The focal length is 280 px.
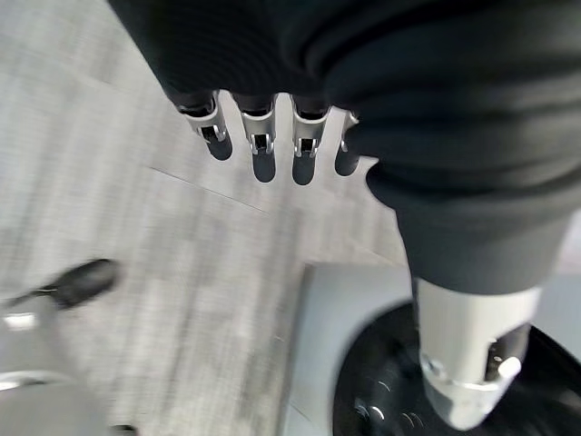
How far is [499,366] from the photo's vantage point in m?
0.076

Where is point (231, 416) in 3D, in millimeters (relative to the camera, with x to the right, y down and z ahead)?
(-157, 428, 669)

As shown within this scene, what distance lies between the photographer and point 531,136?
4.7 centimetres

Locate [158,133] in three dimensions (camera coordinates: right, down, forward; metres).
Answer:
(-0.296, -0.214, 0.604)

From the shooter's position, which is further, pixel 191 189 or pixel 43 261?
pixel 191 189

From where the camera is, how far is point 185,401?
0.616 meters

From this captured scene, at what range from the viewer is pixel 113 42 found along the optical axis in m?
0.559

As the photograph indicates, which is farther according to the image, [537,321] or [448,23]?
[537,321]

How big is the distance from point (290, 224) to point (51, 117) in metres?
0.541

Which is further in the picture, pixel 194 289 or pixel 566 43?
pixel 194 289

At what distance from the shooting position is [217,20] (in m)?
0.062

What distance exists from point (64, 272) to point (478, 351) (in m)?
0.633

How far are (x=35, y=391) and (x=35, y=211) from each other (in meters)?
0.377

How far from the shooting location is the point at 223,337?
2.196 feet

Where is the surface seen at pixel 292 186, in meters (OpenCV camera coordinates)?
(-0.014, -0.137, 0.807)

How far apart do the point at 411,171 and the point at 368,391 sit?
1.880 feet

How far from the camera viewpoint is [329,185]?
89.6 cm

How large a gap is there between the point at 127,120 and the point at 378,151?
2.160 ft

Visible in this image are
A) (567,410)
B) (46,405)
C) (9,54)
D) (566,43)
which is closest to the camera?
(566,43)

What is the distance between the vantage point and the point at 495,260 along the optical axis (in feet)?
0.197

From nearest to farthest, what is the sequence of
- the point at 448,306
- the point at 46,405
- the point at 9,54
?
the point at 448,306 < the point at 46,405 < the point at 9,54

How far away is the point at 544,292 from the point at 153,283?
0.657 meters

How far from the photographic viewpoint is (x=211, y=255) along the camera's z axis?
0.661m
